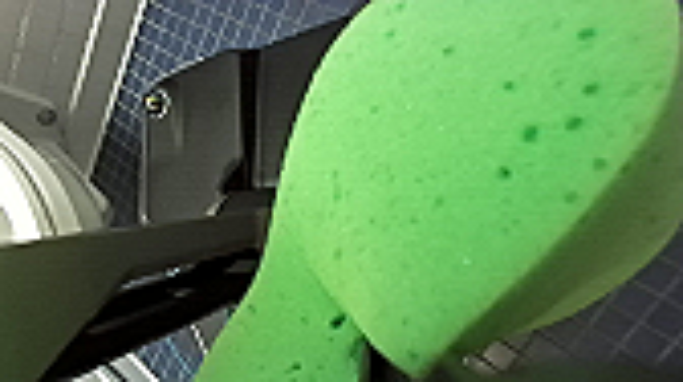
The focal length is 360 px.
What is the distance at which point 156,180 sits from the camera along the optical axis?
2.060ft

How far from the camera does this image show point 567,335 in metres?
0.632

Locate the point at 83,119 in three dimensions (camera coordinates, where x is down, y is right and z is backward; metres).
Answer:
(-0.228, -0.762, -1.082)

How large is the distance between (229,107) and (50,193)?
0.333m

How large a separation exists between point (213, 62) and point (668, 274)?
81.7cm

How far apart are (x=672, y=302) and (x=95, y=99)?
57.31 inches

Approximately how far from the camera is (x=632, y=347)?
1.955 ft

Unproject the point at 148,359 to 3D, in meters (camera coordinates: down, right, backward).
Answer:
(0.508, -0.563, -1.083)

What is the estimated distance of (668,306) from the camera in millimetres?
574

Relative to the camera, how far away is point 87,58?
100.6cm

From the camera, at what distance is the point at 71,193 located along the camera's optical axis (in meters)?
0.632

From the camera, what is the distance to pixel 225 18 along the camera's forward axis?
3.015 ft

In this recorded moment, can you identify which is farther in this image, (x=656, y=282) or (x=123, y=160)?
(x=123, y=160)

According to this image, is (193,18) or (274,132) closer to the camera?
(274,132)

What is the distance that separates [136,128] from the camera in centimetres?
108.3

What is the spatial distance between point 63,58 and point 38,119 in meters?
0.178

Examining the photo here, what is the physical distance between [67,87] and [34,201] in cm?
61.1

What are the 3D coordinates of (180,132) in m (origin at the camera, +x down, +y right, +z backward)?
(-0.107, -0.259, -0.608)

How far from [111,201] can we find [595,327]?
1310 mm

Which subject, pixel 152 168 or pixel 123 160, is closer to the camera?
pixel 152 168

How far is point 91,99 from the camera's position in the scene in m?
1.072
